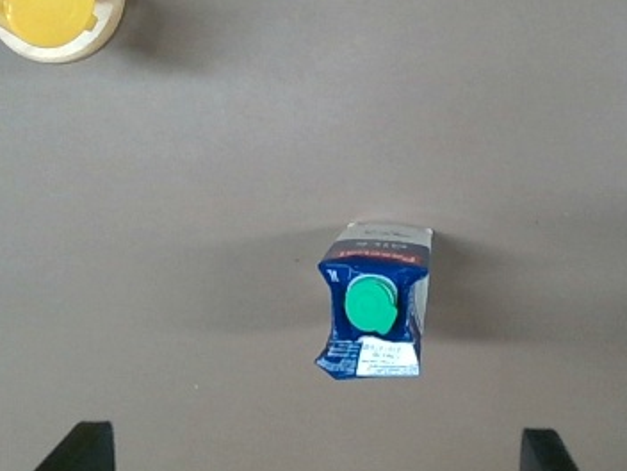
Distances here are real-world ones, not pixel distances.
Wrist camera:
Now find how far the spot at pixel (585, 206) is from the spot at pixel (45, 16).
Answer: 18.0 in
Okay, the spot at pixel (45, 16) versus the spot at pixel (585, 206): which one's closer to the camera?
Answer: the spot at pixel (45, 16)
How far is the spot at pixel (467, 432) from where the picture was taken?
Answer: 25.0 in
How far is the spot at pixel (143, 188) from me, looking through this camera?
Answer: 25.7 in
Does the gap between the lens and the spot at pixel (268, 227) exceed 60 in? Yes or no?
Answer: no
